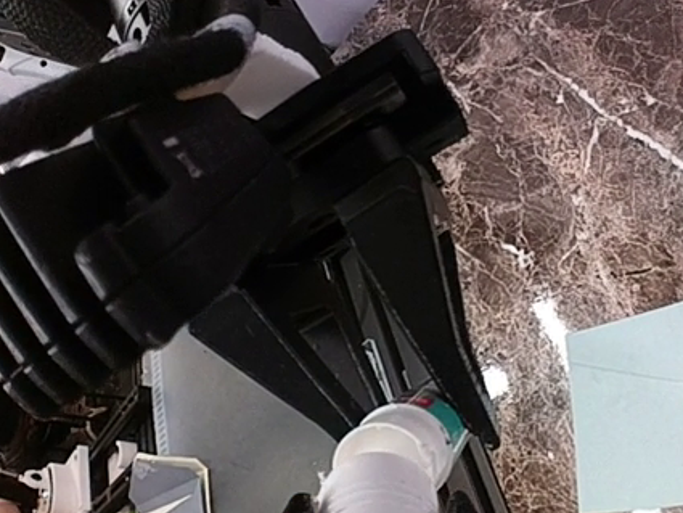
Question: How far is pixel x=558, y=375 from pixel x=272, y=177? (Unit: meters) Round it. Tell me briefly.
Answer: About 0.28 meters apart.

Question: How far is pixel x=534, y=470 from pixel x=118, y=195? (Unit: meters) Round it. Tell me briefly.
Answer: About 0.31 meters apart.

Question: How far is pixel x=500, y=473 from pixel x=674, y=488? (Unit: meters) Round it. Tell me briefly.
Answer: About 0.11 meters apart.

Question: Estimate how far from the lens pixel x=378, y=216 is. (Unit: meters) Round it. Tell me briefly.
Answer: Around 0.12 meters.

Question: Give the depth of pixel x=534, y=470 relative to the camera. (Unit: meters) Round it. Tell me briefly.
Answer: It's about 0.30 meters away.

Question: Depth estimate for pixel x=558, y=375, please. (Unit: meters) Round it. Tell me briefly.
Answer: The camera is 0.31 meters from pixel x=558, y=375.

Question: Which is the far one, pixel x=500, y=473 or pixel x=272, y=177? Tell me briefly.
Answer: My answer is pixel x=500, y=473.

